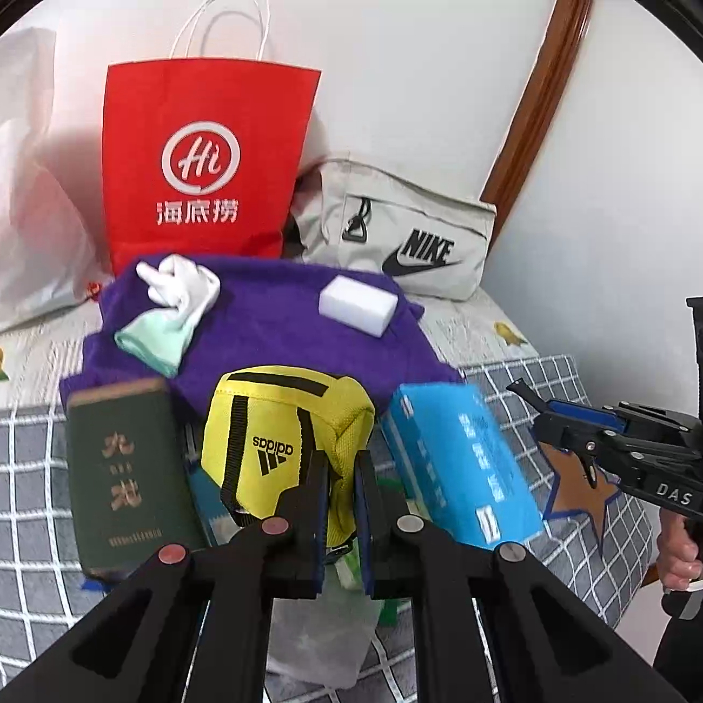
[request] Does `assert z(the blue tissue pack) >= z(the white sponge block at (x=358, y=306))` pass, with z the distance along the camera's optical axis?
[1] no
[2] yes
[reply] [1]
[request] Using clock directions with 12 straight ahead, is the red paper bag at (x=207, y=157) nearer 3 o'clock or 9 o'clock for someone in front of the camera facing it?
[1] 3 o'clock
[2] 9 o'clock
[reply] [1]
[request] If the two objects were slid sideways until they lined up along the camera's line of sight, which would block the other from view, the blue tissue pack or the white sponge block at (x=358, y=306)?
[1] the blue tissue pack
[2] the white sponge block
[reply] [1]
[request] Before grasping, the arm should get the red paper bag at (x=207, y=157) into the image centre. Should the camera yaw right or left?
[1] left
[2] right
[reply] [1]
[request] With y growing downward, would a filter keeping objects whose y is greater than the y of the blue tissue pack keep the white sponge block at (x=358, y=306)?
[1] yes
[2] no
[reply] [2]
